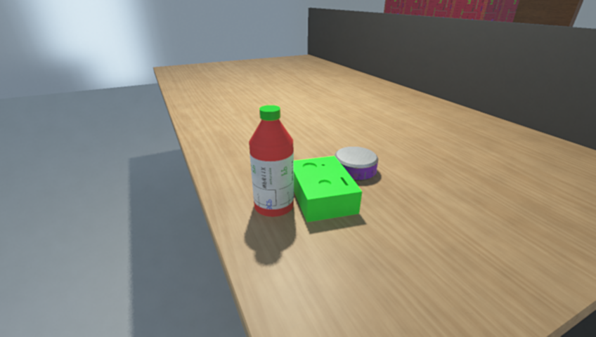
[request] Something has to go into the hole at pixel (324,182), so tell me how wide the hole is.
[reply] ~2.1 centimeters
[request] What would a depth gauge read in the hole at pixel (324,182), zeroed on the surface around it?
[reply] ~0.4 centimeters
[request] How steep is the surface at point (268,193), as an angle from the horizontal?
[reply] ~90°
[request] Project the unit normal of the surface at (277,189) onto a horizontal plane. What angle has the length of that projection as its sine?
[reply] ~90°
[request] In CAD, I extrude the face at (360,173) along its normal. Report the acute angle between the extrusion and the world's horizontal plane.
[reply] ~0°
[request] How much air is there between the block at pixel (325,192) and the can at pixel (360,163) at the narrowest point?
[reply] ~0.6 centimeters
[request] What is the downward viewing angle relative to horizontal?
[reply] ~30°
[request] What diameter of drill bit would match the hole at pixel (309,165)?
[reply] ~2.6 centimeters
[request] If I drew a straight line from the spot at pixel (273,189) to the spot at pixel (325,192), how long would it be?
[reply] ~7.9 centimeters
